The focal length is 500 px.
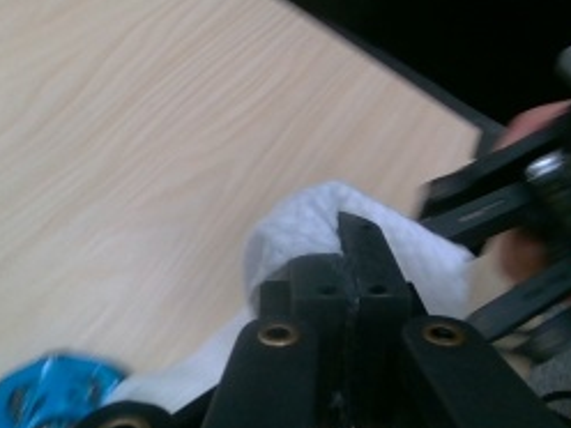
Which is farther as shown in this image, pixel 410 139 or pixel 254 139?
pixel 410 139

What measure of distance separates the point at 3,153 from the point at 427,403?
30.2cm

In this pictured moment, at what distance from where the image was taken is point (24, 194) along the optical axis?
28.4cm

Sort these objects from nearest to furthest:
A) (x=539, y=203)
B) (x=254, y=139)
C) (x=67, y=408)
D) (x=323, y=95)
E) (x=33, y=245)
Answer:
(x=539, y=203), (x=67, y=408), (x=33, y=245), (x=254, y=139), (x=323, y=95)

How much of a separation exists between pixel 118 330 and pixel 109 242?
0.172 ft

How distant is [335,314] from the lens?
81 mm

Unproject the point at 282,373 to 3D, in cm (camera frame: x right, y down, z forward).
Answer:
(0.0, 2.0, 6.3)

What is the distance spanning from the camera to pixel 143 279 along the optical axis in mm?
278

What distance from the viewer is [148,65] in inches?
14.42

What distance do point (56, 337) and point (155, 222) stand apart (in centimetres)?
8.5

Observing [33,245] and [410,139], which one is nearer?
[33,245]

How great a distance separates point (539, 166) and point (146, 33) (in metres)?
0.306

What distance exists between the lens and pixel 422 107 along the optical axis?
43.7cm

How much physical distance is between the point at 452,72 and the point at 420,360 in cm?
88.6

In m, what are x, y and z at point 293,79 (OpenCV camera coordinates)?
(0.006, -0.109, 0.406)

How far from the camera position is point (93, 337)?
254 mm

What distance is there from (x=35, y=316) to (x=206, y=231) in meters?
0.105

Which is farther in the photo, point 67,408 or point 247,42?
point 247,42

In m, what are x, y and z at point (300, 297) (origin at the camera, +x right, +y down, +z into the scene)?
(0.002, 0.014, 0.083)

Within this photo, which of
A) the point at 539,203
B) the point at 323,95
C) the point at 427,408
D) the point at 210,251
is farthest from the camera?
the point at 323,95

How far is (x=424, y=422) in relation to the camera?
0.224 feet

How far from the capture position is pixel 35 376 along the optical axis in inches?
8.64

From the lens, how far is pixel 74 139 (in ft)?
1.030
